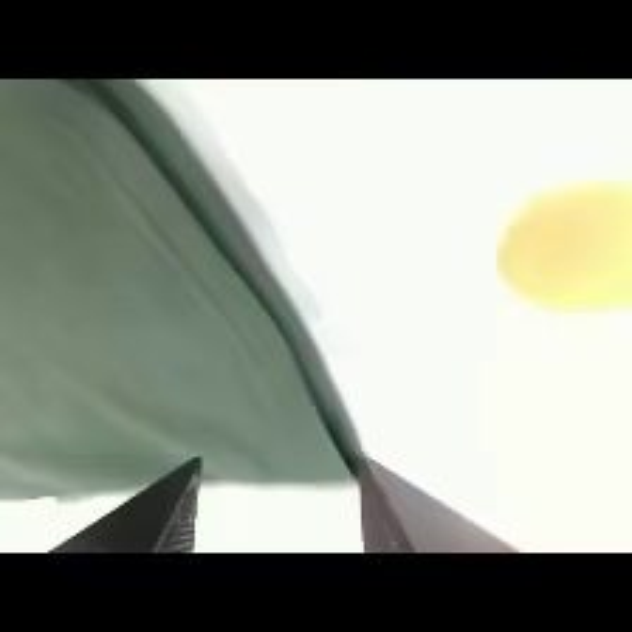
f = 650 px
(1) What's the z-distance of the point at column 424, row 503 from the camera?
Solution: 15.6 cm
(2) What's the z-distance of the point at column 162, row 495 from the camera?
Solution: 16.2 cm
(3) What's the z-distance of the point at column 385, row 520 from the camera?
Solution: 16.4 cm
